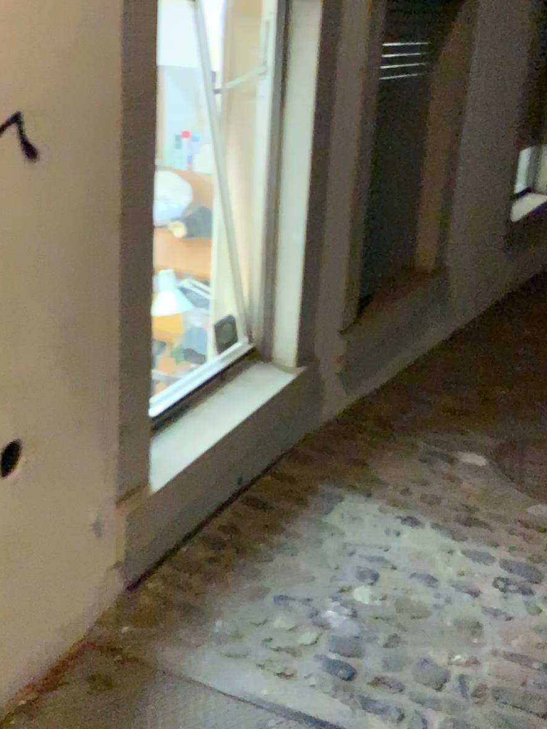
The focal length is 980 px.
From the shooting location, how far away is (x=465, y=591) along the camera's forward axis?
2.61 m

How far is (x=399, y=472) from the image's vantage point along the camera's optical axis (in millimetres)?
3284

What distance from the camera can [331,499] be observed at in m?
3.02

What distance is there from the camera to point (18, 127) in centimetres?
168

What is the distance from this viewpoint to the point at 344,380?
3707mm

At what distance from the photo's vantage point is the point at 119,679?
209 centimetres

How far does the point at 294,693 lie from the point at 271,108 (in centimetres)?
167

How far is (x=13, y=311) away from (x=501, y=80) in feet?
11.6

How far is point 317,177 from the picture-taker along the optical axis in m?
3.16

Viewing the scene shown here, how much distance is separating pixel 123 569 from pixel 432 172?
2.61 metres

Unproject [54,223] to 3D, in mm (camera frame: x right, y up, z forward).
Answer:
(-418, 269, 1862)

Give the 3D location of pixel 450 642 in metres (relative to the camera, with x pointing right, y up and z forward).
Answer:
(0.42, -0.66, 2.37)

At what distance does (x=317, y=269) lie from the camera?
3.30 metres

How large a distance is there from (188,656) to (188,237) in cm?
144

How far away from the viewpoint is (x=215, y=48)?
9.49 ft

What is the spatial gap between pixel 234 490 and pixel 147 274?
0.94 metres

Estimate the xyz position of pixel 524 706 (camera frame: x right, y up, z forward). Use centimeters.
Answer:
(54, -73, 217)

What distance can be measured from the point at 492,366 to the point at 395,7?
165 centimetres
